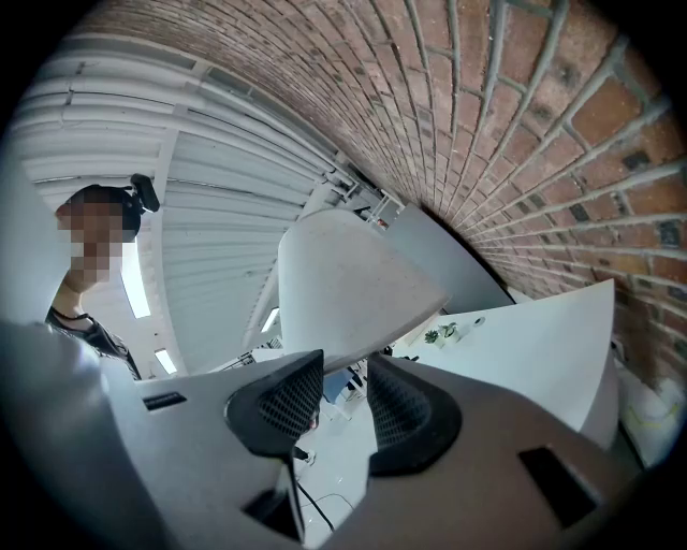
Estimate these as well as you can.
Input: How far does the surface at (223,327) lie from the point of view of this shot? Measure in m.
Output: Roughly 3.15 m.
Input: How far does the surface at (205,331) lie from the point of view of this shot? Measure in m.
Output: Roughly 2.73 m.
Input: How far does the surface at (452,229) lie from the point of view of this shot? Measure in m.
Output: Roughly 1.31 m.
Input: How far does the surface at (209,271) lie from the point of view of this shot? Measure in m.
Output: Roughly 2.03 m.
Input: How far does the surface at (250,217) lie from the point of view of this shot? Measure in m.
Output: Roughly 2.00 m.
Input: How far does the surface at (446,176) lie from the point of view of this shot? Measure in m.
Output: Roughly 0.56 m.
